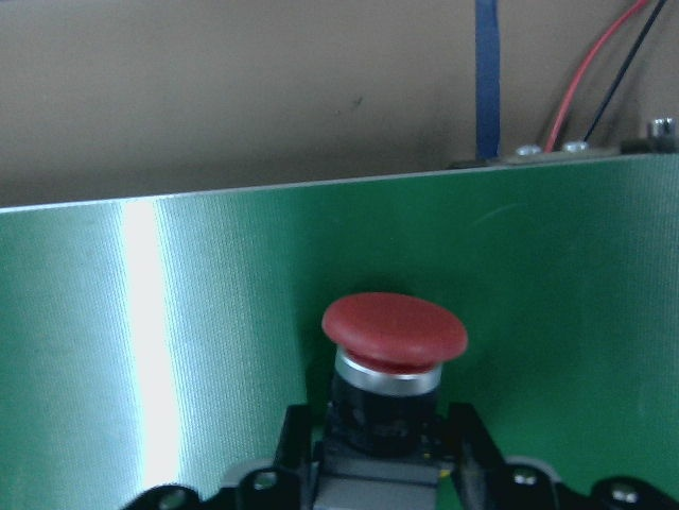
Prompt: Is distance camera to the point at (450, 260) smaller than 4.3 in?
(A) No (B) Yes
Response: A

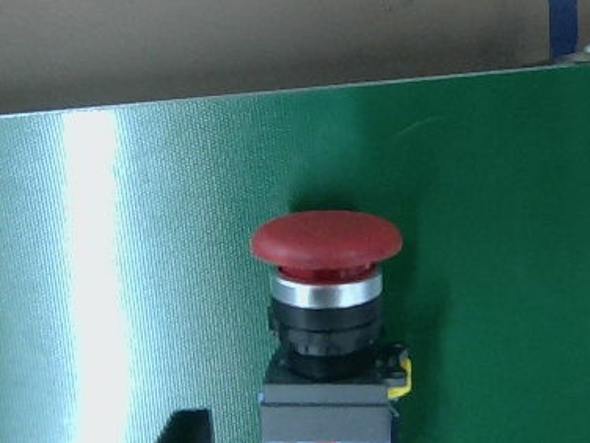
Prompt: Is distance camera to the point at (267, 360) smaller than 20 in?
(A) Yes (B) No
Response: A

